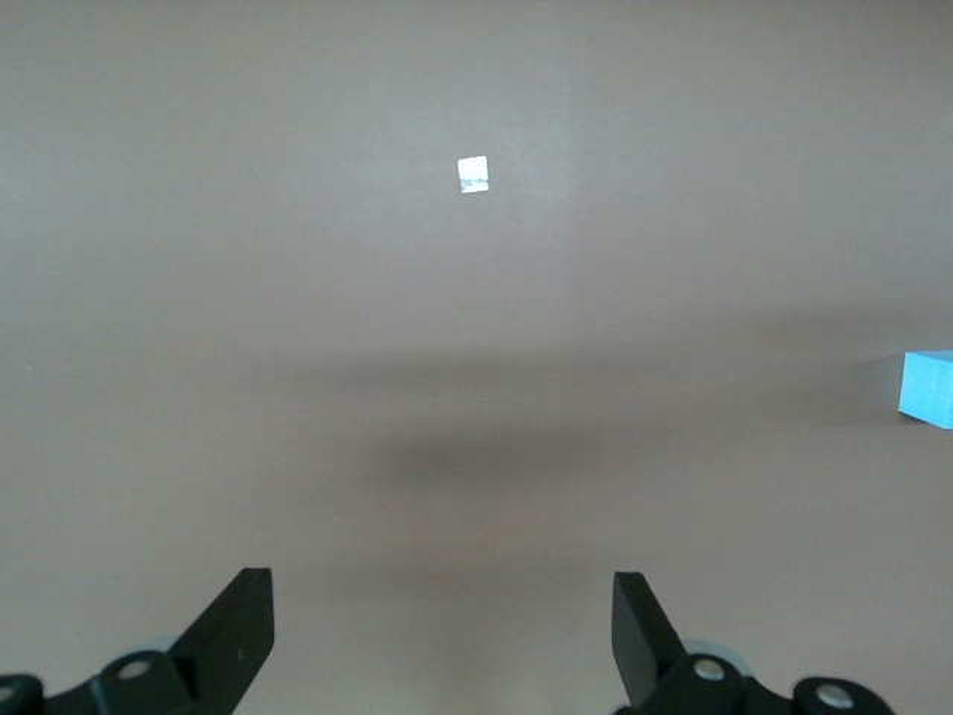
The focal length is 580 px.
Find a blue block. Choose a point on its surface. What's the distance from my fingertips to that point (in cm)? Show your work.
Where the fingertips would meet: at (444, 582), depth ≈ 16.4 cm
Blue block: at (928, 371), depth ≈ 54.0 cm
Ahead = object depth - fingertip depth = 54.0 - 16.4 = 37.6 cm
Right of the fingertips ≈ 43.3 cm
Down from the fingertips ≈ -5.5 cm
Distance = √(ahead² + right² + down²) = √(37.6² + 43.3² + (-5.5)²) = 57.6 cm
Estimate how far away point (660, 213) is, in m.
0.530
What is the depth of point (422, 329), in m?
0.555
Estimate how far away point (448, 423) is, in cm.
57.6
